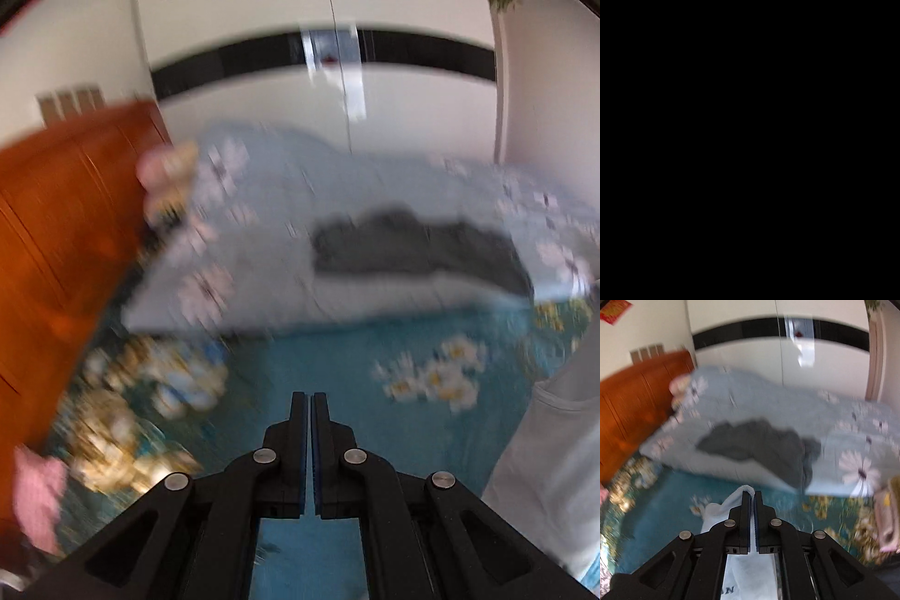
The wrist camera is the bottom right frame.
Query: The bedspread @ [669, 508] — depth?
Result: 451mm
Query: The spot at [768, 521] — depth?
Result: 77mm
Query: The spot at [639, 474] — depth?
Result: 613mm
